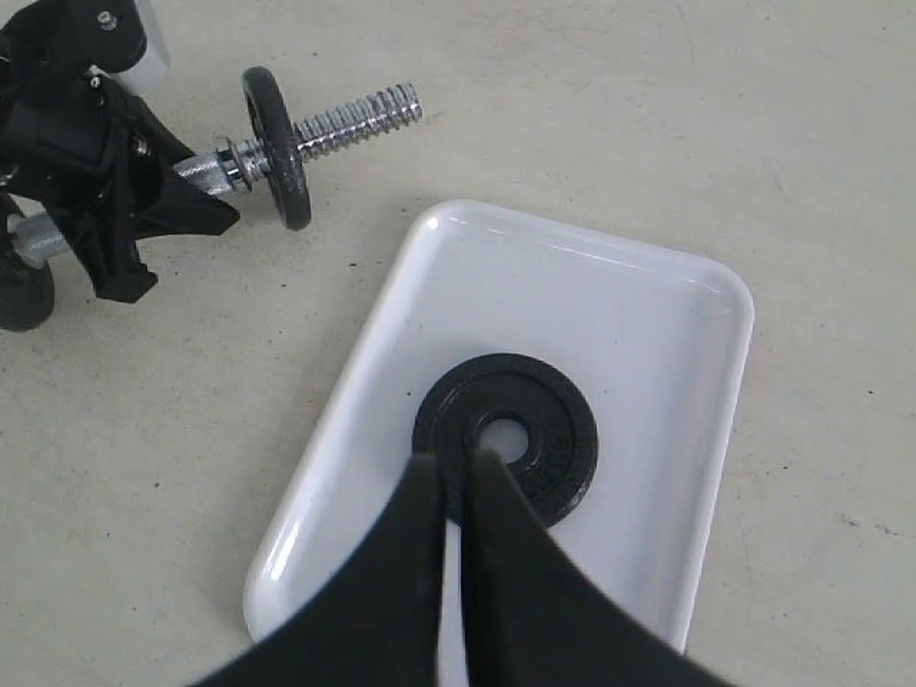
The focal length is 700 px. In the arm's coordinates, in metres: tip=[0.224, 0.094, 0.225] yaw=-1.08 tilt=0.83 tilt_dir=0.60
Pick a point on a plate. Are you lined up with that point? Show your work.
Plate: at (538, 430)
Spot straight below the gripper: (503, 609)
Offset right in the image ≈ 0.020 m
Offset up in the image ≈ 0.082 m
Image right, in the arm's axes = (cos(yaw), sin(yaw)) = (cos(-1.08), sin(-1.08)) = (0.471, -0.882)
Image up, in the arm's axes = (-sin(yaw), cos(yaw)) = (0.882, 0.471)
Move = offset right × image right + offset up × image up = 0.020 × (0.471, -0.882) + 0.082 × (0.882, 0.471) = (0.082, 0.021) m
New position = tip + move = (0.224, 0.094) + (0.082, 0.021) = (0.306, 0.115) m
Length of the move = √(0.082² + 0.021²) = 0.085 m
Lined up (within 0.02 m)? 0.085 ≥ 0.02, so no
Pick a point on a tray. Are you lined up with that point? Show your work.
Tray: at (673, 328)
Spot straight below the gripper: (503, 609)
Offset right in the image ≈ 0.096 m
Offset up in the image ≈ 0.142 m
Image right, in the arm's axes = (cos(yaw), sin(yaw)) = (cos(-1.08), sin(-1.08)) = (0.471, -0.882)
Image up, in the arm's axes = (-sin(yaw), cos(yaw)) = (0.882, 0.471)
Move = offset right × image right + offset up × image up = 0.096 × (0.471, -0.882) + 0.142 × (0.882, 0.471) = (0.170, -0.018) m
New position = tip + move = (0.224, 0.094) + (0.170, -0.018) = (0.394, 0.076) m
Length of the move = √(0.170² + (-0.018)²) = 0.171 m
Lined up (within 0.02 m)? 0.171 ≥ 0.02, so no
